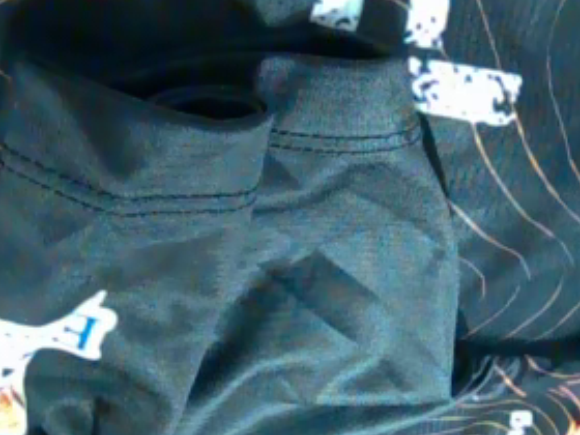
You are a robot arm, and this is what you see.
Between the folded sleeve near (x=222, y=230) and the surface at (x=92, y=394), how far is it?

distance from the surface at (x=92, y=394) to the folded sleeve near (x=222, y=230) is roughly 6.6 cm

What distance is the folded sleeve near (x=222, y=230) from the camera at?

The camera sees the folded sleeve near (x=222, y=230) at a depth of 13.5 cm.

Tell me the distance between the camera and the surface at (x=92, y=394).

Seen from the camera, the surface at (x=92, y=394) lies at a depth of 17.1 cm.

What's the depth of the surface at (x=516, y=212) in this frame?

In camera coordinates, the surface at (x=516, y=212) has a depth of 17.6 cm.

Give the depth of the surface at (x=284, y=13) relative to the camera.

Measured from the camera, the surface at (x=284, y=13) is 12.9 cm away.

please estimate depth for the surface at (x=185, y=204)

The surface at (x=185, y=204) has a depth from the camera of 12.6 cm.

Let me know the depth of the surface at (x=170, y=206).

In this image, the depth of the surface at (x=170, y=206) is roughly 12.5 cm.

